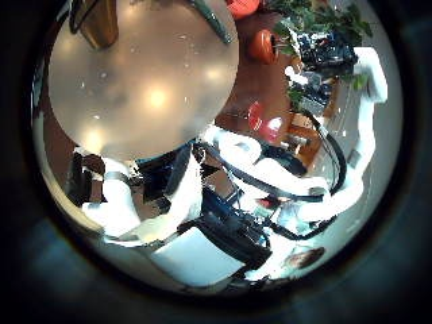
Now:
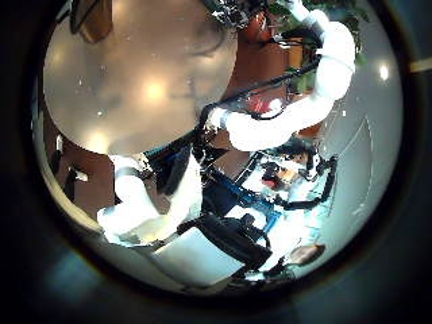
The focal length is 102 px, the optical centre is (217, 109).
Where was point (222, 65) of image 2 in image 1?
[222, 83]
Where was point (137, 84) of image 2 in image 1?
[137, 93]
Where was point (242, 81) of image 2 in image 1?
[242, 98]
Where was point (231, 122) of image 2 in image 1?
[226, 140]
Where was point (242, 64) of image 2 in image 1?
[245, 81]
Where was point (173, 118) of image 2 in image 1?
[169, 130]
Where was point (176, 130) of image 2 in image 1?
[170, 142]
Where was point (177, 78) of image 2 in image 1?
[177, 93]
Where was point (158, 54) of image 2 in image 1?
[161, 67]
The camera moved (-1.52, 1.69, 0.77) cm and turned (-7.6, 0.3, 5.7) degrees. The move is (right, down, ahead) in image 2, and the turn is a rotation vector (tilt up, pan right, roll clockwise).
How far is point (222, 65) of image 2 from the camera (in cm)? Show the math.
Same point in image 1: (222, 83)
Lens distortion: small
Corrected for the turn = (222, 83) rotated by (7.6, -0.3, -5.7) degrees = (218, 68)
Parallax in x = 218 - 222 = -4 px, too small to triangulate
Depth ≈ 46.7 cm
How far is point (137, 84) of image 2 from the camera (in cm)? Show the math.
Same point in image 1: (137, 93)
Lens distortion: too large to triangulate
Depth ≈ 24.9 cm
